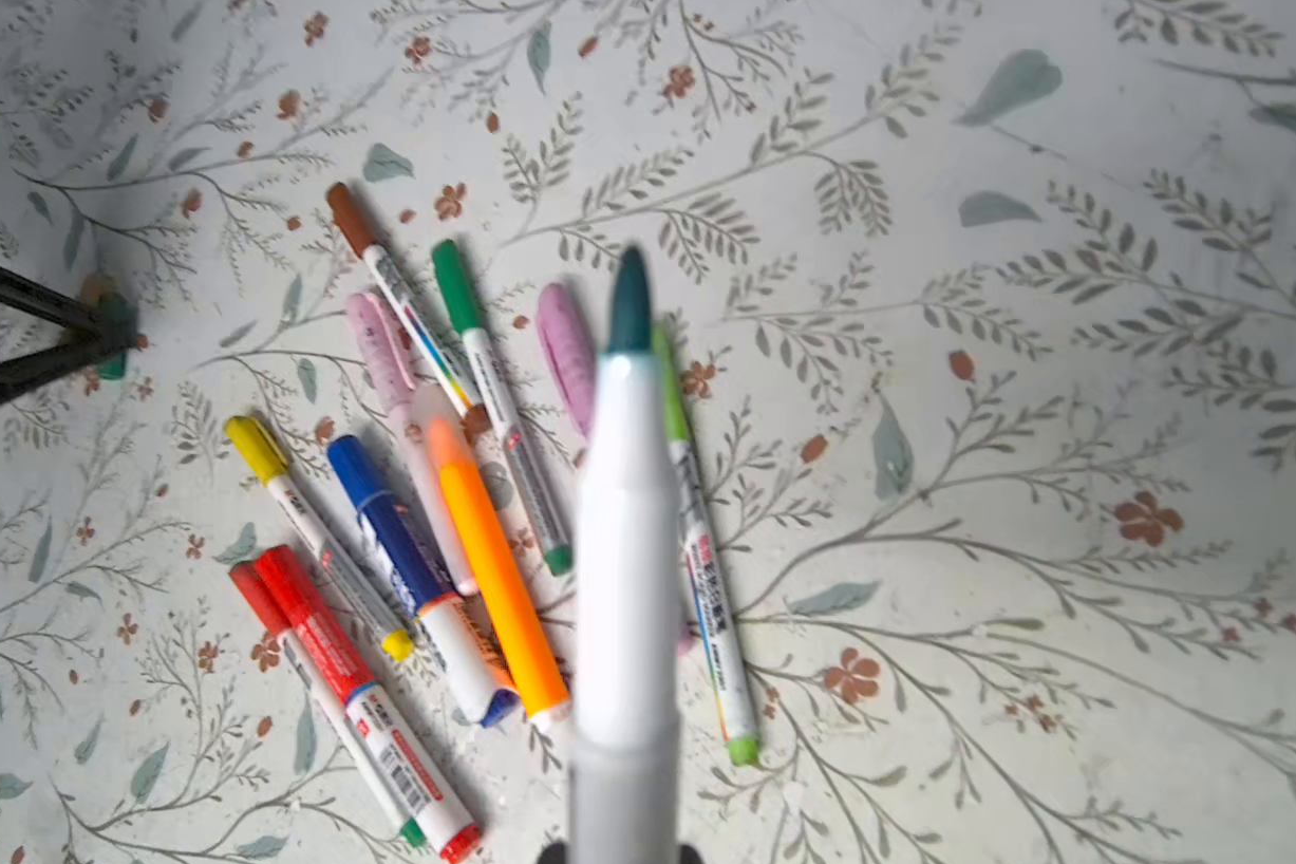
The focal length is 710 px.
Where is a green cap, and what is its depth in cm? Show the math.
Location: (453, 282)
Opposite edges: (440, 242), (469, 330)
Size in pixels = sqrt((469 - 440)^2 + (330 - 242)^2) = 93 px
Actual size: about 3.9 cm
Distance from the camera = focal length * actual size / size in pixels = 710 * 3.9 / 93 = 29.8 cm
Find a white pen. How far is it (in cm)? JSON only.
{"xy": [630, 731], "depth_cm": 6.2}
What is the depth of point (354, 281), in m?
0.326
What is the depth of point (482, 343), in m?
0.282
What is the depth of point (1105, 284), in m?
0.209
